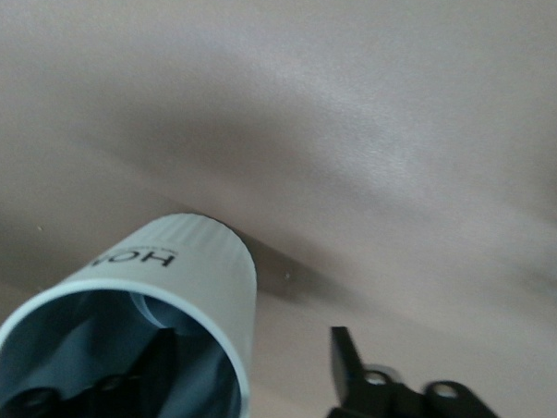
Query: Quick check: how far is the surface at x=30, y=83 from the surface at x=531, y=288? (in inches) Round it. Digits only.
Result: 11
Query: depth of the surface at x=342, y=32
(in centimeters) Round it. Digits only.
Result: 17
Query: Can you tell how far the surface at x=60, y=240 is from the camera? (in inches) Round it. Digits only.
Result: 8
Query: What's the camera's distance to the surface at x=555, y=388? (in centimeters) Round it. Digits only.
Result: 22
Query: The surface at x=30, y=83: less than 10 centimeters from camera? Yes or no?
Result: No
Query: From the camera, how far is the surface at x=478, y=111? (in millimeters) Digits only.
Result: 181
